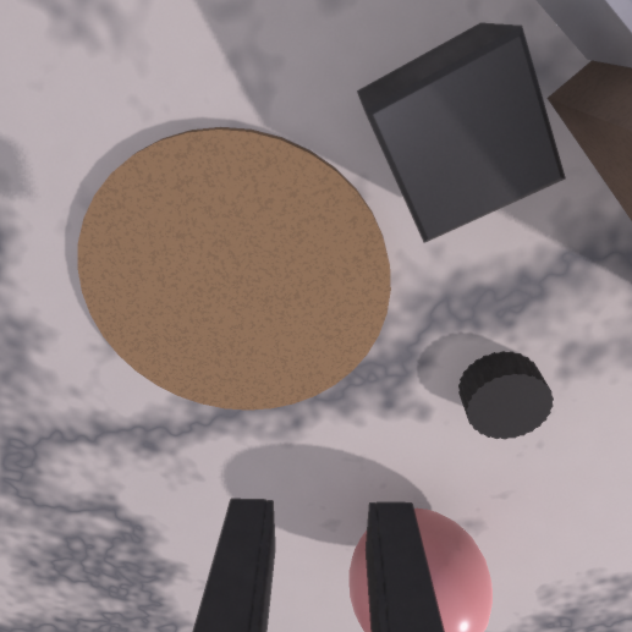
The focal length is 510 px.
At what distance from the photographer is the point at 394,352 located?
0.186 metres

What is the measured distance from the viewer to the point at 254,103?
14.4 cm

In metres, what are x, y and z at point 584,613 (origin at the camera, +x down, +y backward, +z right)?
(0.154, -0.268, 0.139)

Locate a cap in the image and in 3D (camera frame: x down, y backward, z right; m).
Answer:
(505, 395), at (0.028, -0.178, 0.066)

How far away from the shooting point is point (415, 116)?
0.367ft

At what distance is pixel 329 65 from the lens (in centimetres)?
13.9

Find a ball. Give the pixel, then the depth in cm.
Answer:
(449,577), 18.6 cm

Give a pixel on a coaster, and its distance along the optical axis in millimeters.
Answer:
[234, 268], 166 millimeters

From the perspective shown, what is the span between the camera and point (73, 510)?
9.20 inches

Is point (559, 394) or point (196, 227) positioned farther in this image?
point (559, 394)

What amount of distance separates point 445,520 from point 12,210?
19.3 centimetres

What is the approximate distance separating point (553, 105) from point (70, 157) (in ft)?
0.457

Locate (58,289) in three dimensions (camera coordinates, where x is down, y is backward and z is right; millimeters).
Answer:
(-9, -175, -88)

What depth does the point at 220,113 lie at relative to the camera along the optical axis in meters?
0.145

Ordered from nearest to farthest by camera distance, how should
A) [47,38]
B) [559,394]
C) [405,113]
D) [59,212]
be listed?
[405,113] → [47,38] → [59,212] → [559,394]

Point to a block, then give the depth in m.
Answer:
(465, 128), 0.113 m

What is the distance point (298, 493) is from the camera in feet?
0.739

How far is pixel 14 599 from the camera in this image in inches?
10.65

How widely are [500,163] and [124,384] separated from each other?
0.501 ft

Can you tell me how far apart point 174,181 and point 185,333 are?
0.053 m

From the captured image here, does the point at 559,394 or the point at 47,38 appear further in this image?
the point at 559,394
